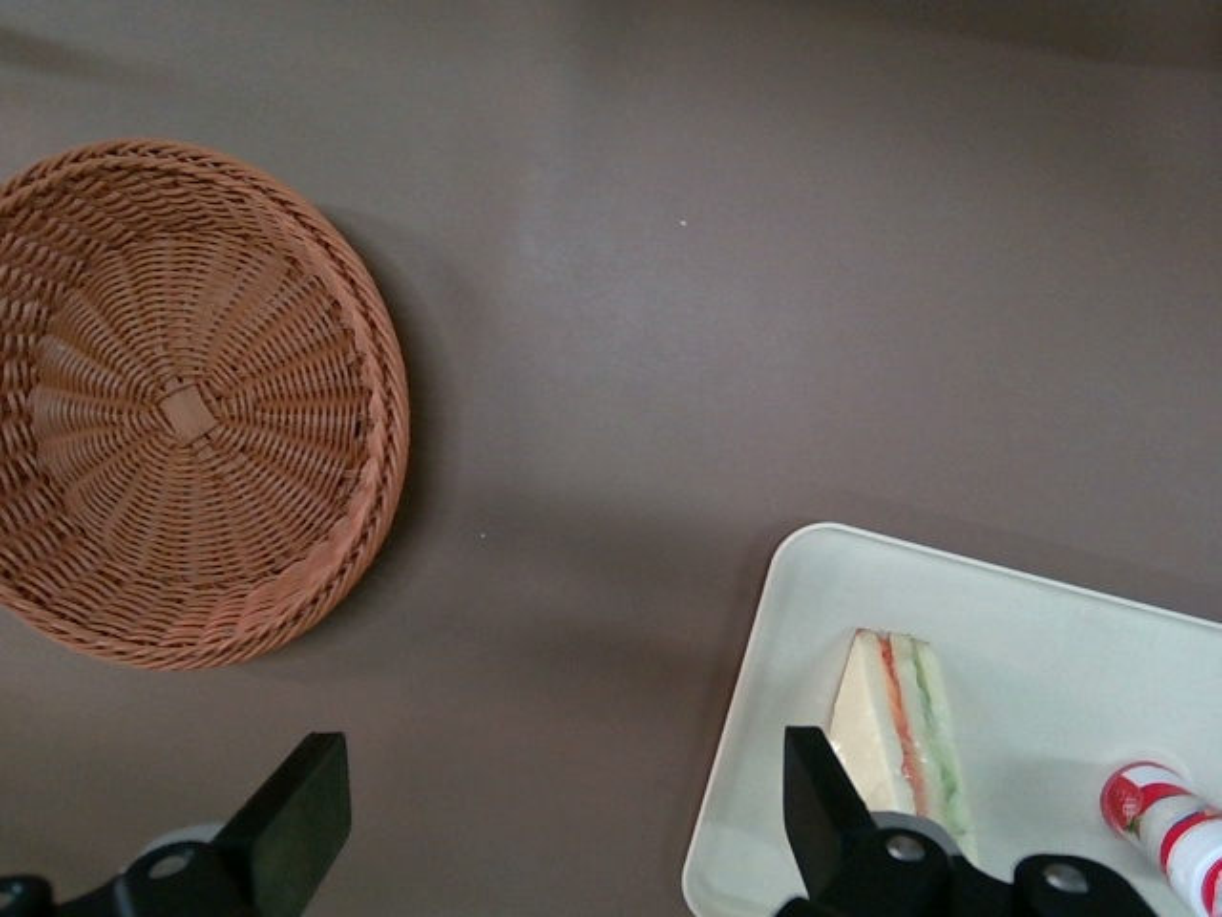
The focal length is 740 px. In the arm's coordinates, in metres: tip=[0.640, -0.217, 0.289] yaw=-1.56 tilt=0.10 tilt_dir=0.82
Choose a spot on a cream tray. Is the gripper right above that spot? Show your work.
Cream tray: at (1070, 660)
Spot straight below the gripper: (628, 509)
Error right in the image ≈ 0.263 m
Error up in the image ≈ -0.091 m
Image right, in the arm's axes = (cos(yaw), sin(yaw)) = (cos(-1.56), sin(-1.56)) = (0.011, -1.000)
Image up, in the arm's axes = (-sin(yaw), cos(yaw)) = (1.000, 0.011)
Move = error right × image right + error up × image up = 0.263 × (0.011, -1.000) + (-0.091) × (1.000, 0.011) = (-0.088, -0.264) m
Goal = tip + move = (0.640, -0.217) + (-0.088, -0.264) = (0.552, -0.481) m
Distance to move = √((-0.088)² + (-0.264)²) = 0.278 m
Lined up (within 0.02 m)? 0.278 ≥ 0.02, so no
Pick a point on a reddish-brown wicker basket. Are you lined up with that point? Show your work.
Reddish-brown wicker basket: at (182, 411)
Spot straight below the gripper: (628, 509)
Error right in the image ≈ -0.272 m
Error up in the image ≈ 0.062 m
Image right, in the arm's axes = (cos(yaw), sin(yaw)) = (cos(-1.56), sin(-1.56)) = (0.011, -1.000)
Image up, in the arm's axes = (-sin(yaw), cos(yaw)) = (1.000, 0.011)
Move = error right × image right + error up × image up = -0.272 × (0.011, -1.000) + 0.062 × (1.000, 0.011) = (0.059, 0.273) m
Goal = tip + move = (0.640, -0.217) + (0.059, 0.273) = (0.699, 0.056) m
Distance to move = √(0.059² + 0.273²) = 0.279 m
Lined up (within 0.02 m)? 0.279 ≥ 0.02, so no
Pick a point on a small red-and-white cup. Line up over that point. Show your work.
Small red-and-white cup: at (1165, 812)
Spot straight below the gripper: (628, 509)
Error right in the image ≈ 0.288 m
Error up in the image ≈ -0.156 m
Image right, in the arm's axes = (cos(yaw), sin(yaw)) = (cos(-1.56), sin(-1.56)) = (0.011, -1.000)
Image up, in the arm's axes = (-sin(yaw), cos(yaw)) = (1.000, 0.011)
Move = error right × image right + error up × image up = 0.288 × (0.011, -1.000) + (-0.156) × (1.000, 0.011) = (-0.153, -0.290) m
Goal = tip + move = (0.640, -0.217) + (-0.153, -0.290) = (0.487, -0.507) m
Distance to move = √((-0.153)² + (-0.290)²) = 0.328 m
Lined up before the move (within 0.02 m)? 0.328 ≥ 0.02, so no
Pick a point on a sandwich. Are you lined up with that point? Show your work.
Sandwich: at (898, 726)
Spot straight below the gripper: (628, 509)
Error right in the image ≈ 0.153 m
Error up in the image ≈ -0.118 m
Image right, in the arm's axes = (cos(yaw), sin(yaw)) = (cos(-1.56), sin(-1.56)) = (0.011, -1.000)
Image up, in the arm's axes = (-sin(yaw), cos(yaw)) = (1.000, 0.011)
Move = error right × image right + error up × image up = 0.153 × (0.011, -1.000) + (-0.118) × (1.000, 0.011) = (-0.116, -0.154) m
Goal = tip + move = (0.640, -0.217) + (-0.116, -0.154) = (0.524, -0.371) m
Distance to move = √((-0.116)² + (-0.154)²) = 0.193 m
Lined up (within 0.02 m)? 0.193 ≥ 0.02, so no
